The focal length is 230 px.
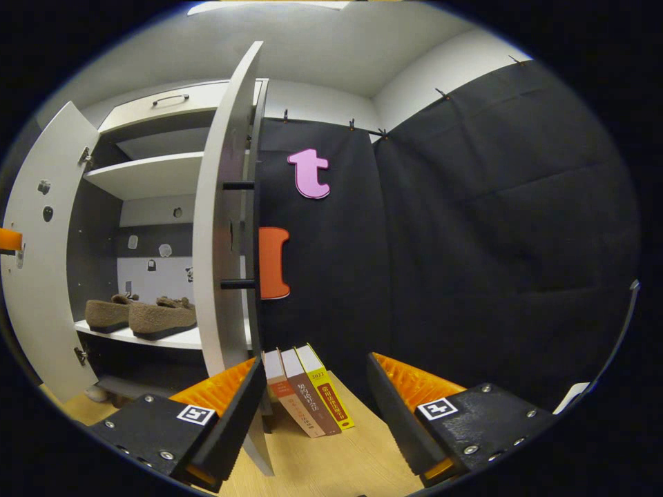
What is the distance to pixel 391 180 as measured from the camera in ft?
3.567

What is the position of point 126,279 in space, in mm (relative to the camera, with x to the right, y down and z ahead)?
(-688, 116, 493)

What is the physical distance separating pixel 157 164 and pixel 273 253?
0.568 meters

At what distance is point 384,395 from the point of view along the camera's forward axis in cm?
9.9

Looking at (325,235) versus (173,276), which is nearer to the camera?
(173,276)

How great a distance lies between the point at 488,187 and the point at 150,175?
107.6 centimetres

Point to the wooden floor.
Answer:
(351,455)

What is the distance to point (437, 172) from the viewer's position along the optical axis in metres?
0.839

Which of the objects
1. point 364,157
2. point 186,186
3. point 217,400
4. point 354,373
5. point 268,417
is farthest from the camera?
point 364,157

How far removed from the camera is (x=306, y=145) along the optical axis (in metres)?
0.992

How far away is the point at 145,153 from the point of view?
1.615 ft

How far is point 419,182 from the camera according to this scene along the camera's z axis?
3.151 feet

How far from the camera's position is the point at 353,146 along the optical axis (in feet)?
3.585

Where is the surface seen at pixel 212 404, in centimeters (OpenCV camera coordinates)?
(-5.8, 9.0, 7.1)

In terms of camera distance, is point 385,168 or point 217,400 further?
point 385,168

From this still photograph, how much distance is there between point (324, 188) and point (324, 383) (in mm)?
854

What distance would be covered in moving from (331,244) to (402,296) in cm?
43.1

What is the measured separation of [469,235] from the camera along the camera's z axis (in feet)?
2.336
